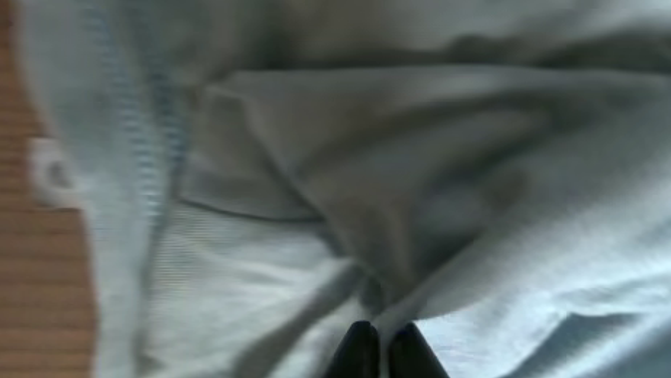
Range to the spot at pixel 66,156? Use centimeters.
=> 10.7 cm
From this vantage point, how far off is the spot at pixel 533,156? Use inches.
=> 4.3 in
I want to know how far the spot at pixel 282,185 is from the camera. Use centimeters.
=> 11.3 cm
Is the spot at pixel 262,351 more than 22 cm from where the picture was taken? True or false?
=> False
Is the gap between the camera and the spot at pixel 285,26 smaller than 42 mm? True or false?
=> False
